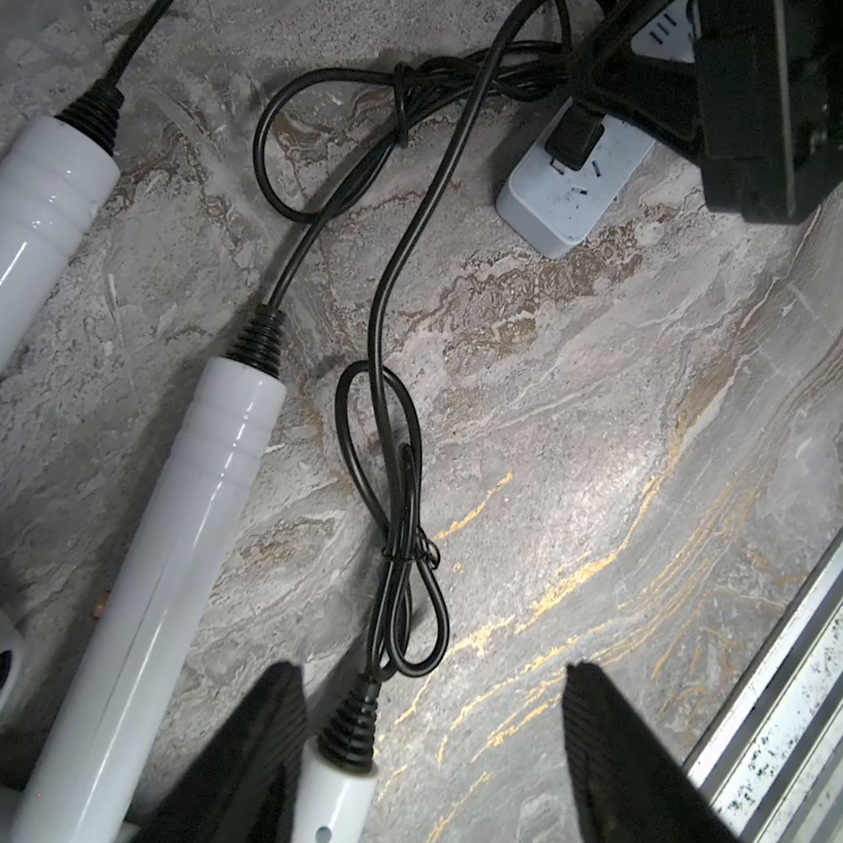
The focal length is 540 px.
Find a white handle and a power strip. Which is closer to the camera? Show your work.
White handle: pixel (102, 736), depth ≈ 18.3 cm
Power strip: pixel (553, 203), depth ≈ 24.1 cm
Comparison: 18.3 < 24.1
Closer to the camera: white handle
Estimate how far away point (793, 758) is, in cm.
26.6
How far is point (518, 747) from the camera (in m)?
0.244
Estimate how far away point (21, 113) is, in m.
0.231
